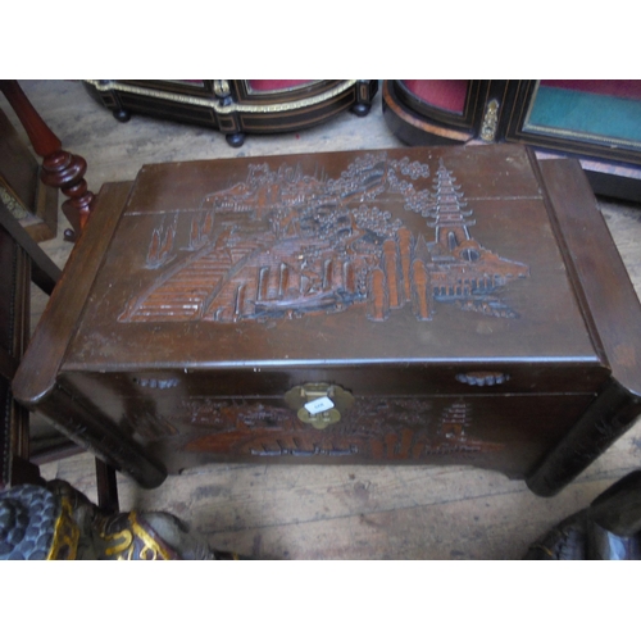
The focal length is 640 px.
I'd like the real length of the carved chest lid at <335, 264>, please. Give it in centimeters.
Answer: roughly 77 cm
Check which is bigger: the brass lock plate or the carved front panel at <372, 430>.
Answer: the carved front panel
Give me the range from the camera to the carved front panel at <372, 430>. Give it in centimeters.
Answer: roughly 113 cm
